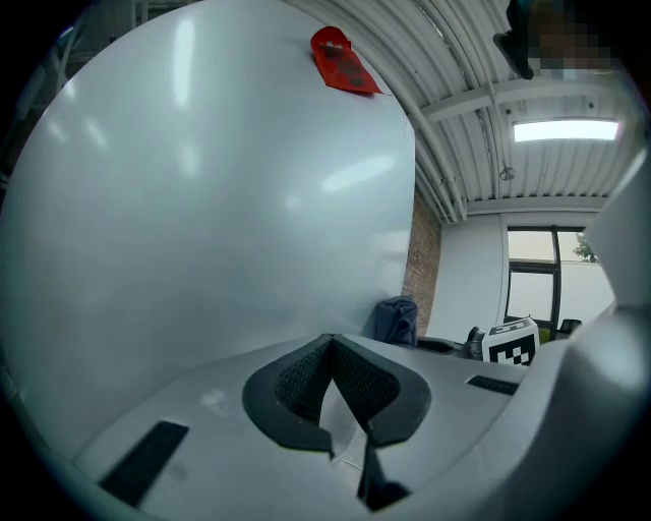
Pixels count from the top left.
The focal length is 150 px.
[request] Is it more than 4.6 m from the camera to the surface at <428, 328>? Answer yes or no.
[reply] No.
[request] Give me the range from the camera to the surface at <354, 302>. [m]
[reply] 0.176 m.
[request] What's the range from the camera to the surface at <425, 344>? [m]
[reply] 0.206 m.
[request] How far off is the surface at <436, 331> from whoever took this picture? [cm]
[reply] 211.0 cm.
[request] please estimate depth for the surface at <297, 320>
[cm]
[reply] 12.9 cm.
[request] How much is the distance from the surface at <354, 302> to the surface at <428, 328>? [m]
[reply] 2.824 m.
